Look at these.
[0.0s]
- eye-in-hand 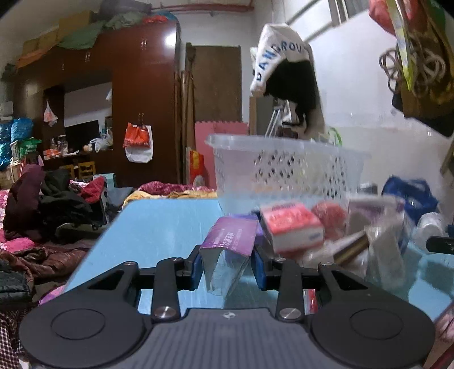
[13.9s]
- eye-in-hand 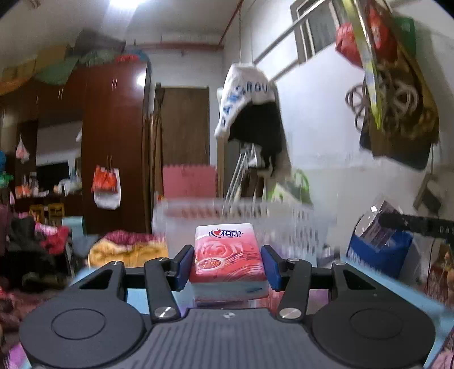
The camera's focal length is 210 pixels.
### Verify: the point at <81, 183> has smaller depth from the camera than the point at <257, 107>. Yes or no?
no

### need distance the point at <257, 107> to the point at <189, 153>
1.67 metres

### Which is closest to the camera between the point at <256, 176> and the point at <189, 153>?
the point at <256, 176>

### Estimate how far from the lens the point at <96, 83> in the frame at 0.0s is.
2.23 metres

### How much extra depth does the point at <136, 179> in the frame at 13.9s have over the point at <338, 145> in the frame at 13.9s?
1.31 metres

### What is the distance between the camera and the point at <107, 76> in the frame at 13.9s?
1.91 metres

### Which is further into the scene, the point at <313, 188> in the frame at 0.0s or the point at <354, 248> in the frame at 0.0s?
the point at <313, 188> in the frame at 0.0s

